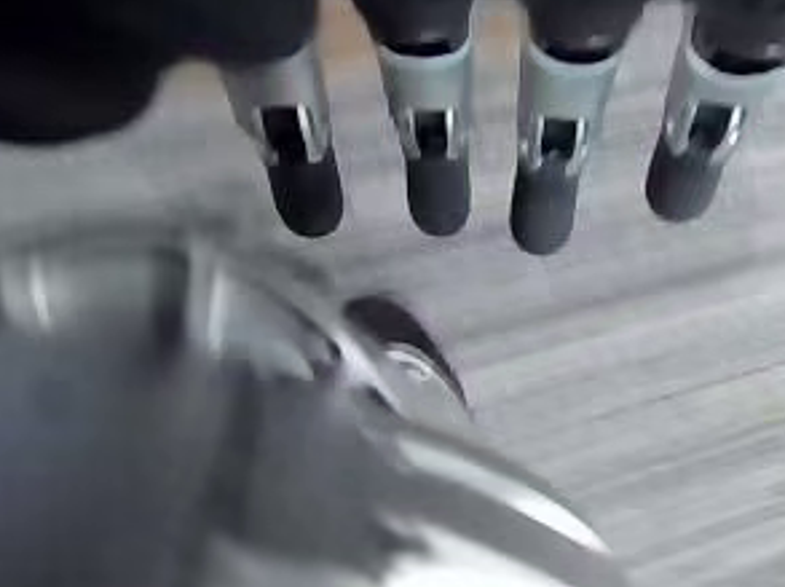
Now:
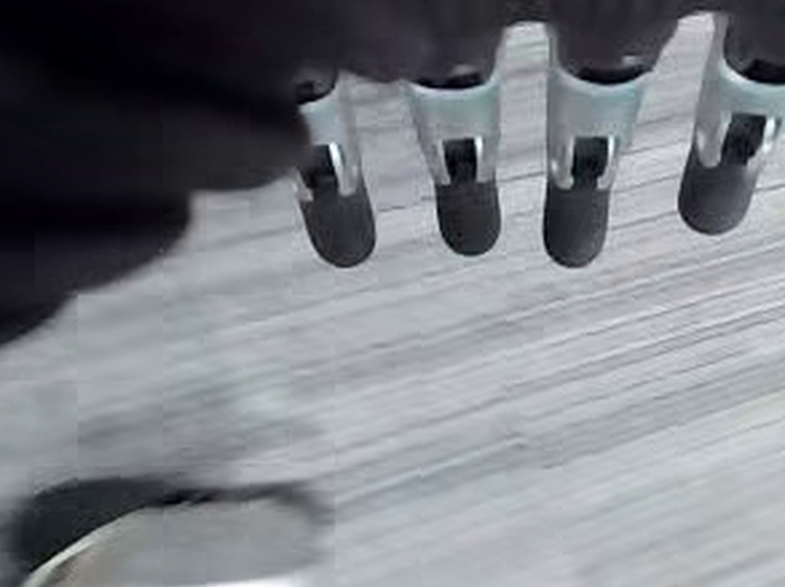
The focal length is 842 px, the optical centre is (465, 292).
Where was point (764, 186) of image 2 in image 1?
[751, 368]
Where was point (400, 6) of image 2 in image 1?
on the gripper
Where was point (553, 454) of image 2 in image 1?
out of view
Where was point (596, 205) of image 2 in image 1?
on the gripper
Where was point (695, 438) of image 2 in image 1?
out of view
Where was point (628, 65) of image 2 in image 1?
on the gripper
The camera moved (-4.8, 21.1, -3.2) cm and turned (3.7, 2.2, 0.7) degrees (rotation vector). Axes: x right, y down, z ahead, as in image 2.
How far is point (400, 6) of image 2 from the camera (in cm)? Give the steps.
In image 1: it moves with the camera, so can't triangulate
Estimated depth ≈ 6.6 cm
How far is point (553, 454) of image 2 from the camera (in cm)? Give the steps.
In image 1: out of view, so can't triangulate
Estimated depth ≈ 65.0 cm
